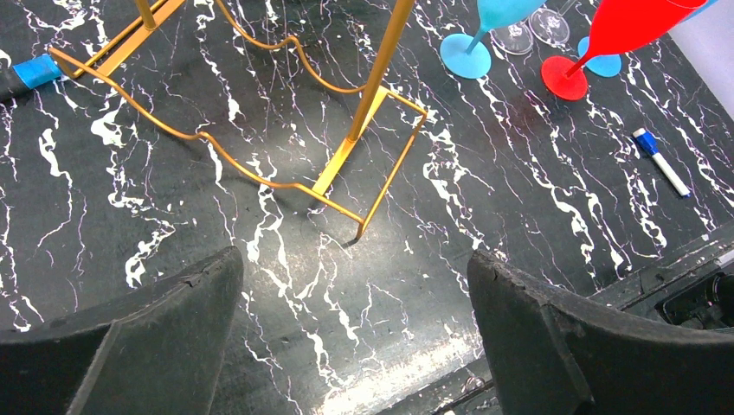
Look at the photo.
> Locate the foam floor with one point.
I don't see the foam floor anywhere in the frame.
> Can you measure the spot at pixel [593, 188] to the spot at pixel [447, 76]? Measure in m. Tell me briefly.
0.240 m or so.
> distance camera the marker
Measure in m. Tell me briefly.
0.514 m, roughly.
